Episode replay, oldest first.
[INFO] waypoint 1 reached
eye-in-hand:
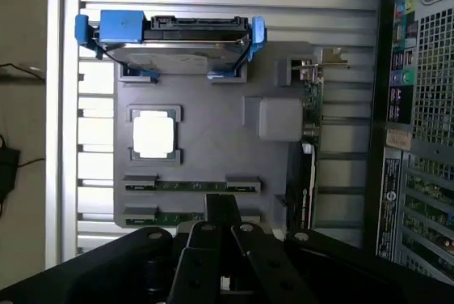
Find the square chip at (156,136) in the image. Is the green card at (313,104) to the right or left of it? right
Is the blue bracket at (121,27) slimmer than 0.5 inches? No.
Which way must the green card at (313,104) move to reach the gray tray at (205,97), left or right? left
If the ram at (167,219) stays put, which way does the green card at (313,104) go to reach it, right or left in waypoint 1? left
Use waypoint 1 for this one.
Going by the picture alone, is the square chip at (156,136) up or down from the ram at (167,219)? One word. up
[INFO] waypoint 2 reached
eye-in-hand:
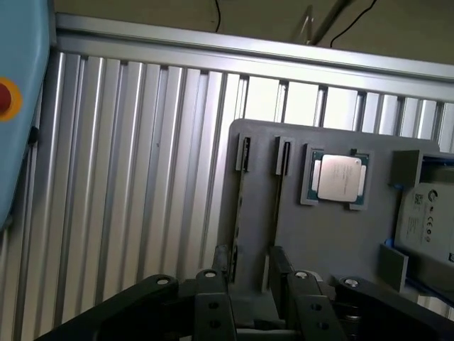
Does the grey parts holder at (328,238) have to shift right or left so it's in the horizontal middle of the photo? left
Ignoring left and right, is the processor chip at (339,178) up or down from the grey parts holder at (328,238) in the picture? up
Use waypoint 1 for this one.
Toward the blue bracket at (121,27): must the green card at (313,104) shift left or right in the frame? left
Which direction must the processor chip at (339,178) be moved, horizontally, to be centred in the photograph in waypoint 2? left
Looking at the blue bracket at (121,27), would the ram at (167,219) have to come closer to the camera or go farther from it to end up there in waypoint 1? closer
